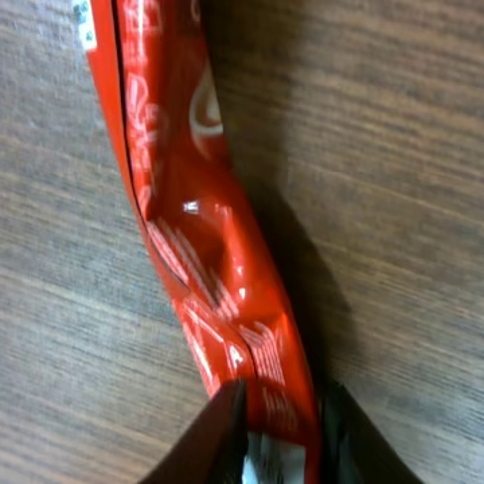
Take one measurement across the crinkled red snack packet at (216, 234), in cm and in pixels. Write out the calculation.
Physical size ≈ 2.2 cm
Edges: (151, 255), (255, 223)
Apparent size = √((255 − 151)² + (255 − 223)²) = 109 px
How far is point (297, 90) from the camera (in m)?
0.083
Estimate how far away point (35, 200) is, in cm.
10.2
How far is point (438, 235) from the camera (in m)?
0.086
